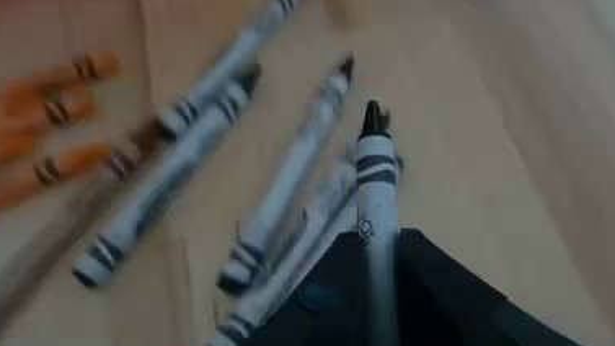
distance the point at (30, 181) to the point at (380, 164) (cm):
12.3
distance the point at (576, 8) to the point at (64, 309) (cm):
20.3
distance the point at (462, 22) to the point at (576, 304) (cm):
10.9
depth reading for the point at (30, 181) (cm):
17.5
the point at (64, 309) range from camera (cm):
15.5
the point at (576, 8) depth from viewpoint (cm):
19.4
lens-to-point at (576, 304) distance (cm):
14.1
